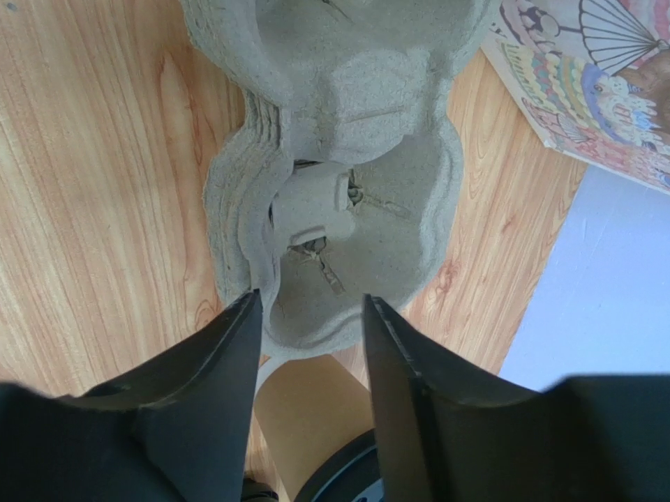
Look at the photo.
The difference in camera distance, the takeout coffee located at (314, 408) minus the spot at (626, 100), is 0.069 m.
From where the picture was taken, the wooden table located at (31, 210) is about 0.167 m away.
The estimated depth of the paper bag located at (649, 95) from the camera is 0.177 m.
The spot at (639, 311) appears at a camera distance of 0.397 m.
The spot at (133, 155) and the paper bag located at (649, 95) sit about 0.203 m from each other.
In this image, the spot at (484, 86) is behind the spot at (133, 155) by roughly 0.093 m.
In this image, the depth of the spot at (551, 56) is roughly 0.197 m.
